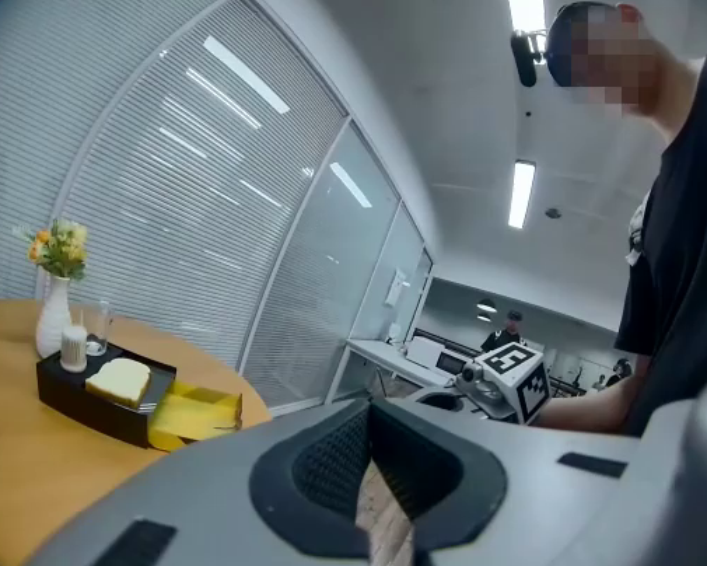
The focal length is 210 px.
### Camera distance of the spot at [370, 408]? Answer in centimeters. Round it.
Roughly 10 centimeters.

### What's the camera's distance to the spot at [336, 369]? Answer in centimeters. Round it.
Somewhere near 202 centimeters.

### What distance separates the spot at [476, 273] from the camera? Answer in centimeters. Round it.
The depth is 357 centimeters.

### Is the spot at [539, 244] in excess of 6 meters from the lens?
No.

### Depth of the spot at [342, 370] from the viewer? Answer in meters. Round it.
Approximately 2.01 meters.

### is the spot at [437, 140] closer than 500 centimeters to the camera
Yes.

